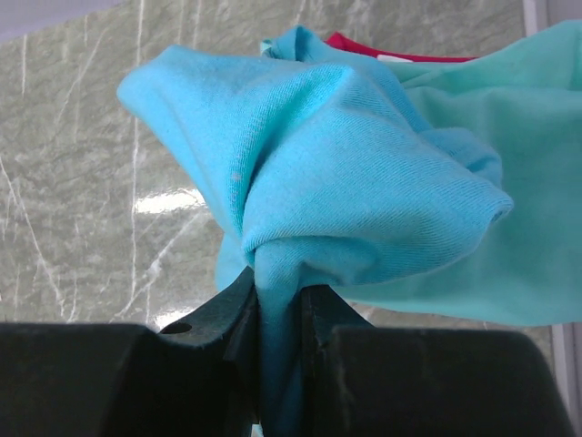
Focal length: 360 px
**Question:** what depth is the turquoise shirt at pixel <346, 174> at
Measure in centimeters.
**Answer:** From the viewpoint of this photo, the turquoise shirt at pixel <346, 174> is 11.2 centimeters away.

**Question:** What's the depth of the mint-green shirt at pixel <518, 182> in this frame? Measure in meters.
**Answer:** The estimated depth of the mint-green shirt at pixel <518, 182> from the camera is 0.228 meters.

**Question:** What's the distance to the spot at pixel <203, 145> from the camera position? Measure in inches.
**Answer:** From the viewpoint of this photo, the spot at pixel <203, 145> is 5.0 inches away.

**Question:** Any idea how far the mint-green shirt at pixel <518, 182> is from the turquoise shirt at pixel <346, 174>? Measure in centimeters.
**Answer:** Taking depth into account, the mint-green shirt at pixel <518, 182> and the turquoise shirt at pixel <346, 174> are 17.2 centimeters apart.

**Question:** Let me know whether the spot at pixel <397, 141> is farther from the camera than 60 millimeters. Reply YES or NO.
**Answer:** YES

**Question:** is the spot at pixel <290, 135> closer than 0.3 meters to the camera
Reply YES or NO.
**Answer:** YES

